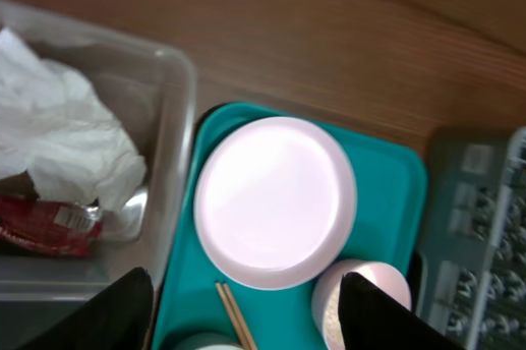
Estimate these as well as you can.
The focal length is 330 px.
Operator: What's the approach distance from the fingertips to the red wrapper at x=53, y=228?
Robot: 6.4 inches.
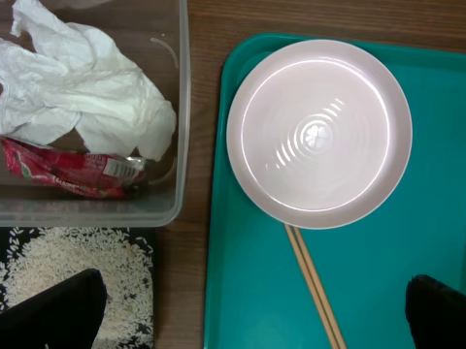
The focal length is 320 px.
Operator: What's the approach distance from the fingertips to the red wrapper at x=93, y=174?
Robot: 7.9 inches.
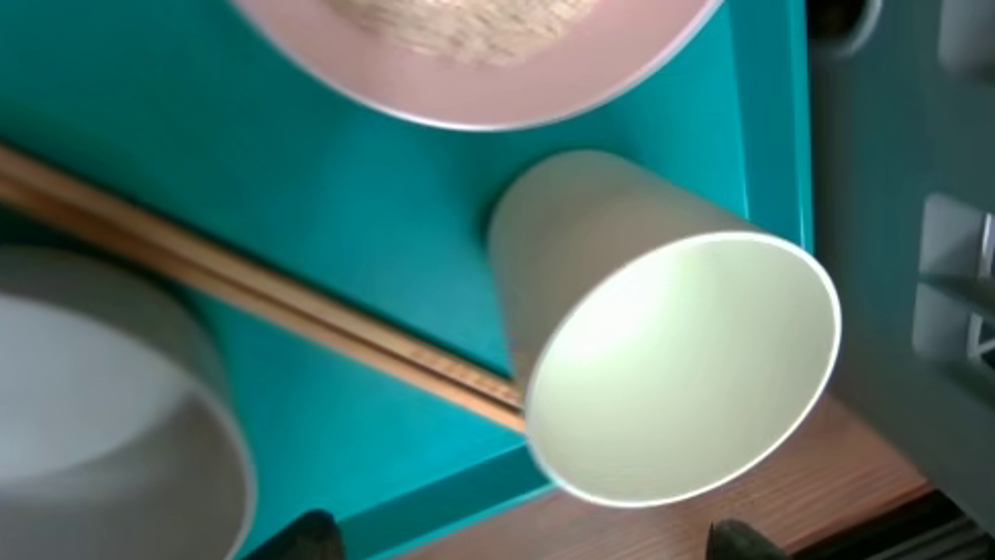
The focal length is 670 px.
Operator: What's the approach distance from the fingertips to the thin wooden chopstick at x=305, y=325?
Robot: 4.4 inches.
